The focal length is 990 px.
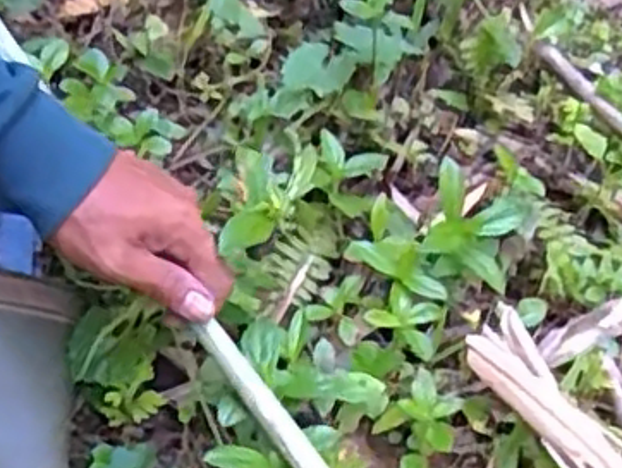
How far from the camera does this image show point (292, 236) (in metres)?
0.66

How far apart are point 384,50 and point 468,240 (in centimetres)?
22.4

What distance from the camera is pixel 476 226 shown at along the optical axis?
0.64m

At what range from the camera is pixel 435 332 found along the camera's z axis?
581 millimetres

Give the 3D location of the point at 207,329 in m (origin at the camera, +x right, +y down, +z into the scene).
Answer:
(-0.055, 0.051, 0.525)

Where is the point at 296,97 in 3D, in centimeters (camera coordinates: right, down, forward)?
(-1.1, -10.1, 73.5)

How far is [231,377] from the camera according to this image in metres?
0.52

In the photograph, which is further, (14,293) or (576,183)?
(576,183)

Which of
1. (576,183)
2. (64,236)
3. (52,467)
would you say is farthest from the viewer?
(576,183)

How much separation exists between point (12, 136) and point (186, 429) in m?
0.23

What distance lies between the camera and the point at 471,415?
1.776 ft

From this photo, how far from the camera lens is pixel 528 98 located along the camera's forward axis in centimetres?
78.3

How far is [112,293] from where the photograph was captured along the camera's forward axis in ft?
2.03

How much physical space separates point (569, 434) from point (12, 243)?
33.5 centimetres

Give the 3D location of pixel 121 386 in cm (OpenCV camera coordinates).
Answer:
(-11.1, 8.9, 57.6)

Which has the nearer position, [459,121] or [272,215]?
[272,215]

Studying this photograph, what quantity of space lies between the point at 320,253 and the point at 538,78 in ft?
0.87

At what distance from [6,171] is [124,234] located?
6.6 centimetres

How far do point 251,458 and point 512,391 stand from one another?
14.2 cm

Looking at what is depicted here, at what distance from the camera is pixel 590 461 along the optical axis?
517 mm

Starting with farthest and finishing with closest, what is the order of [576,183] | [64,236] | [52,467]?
[576,183]
[52,467]
[64,236]

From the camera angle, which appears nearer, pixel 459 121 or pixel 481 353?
pixel 481 353

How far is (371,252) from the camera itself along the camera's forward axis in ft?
1.99
